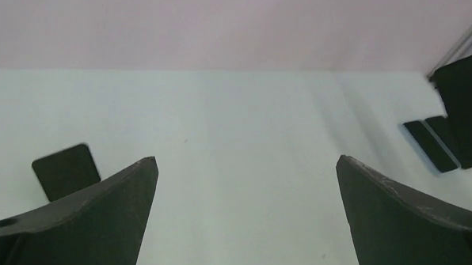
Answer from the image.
Query: hmm, the dark notched plate near x=67, y=171... left of my hand or right?
Result: Left, that's it.
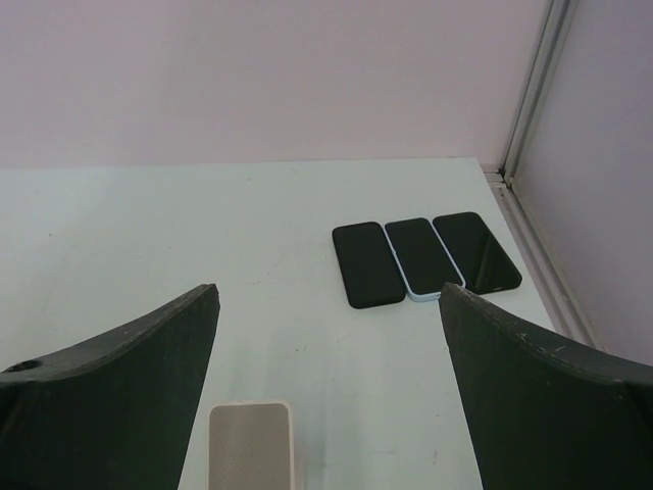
Query: hmm, the light blue case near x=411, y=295... left of my hand or right?
Result: Right, that's it.
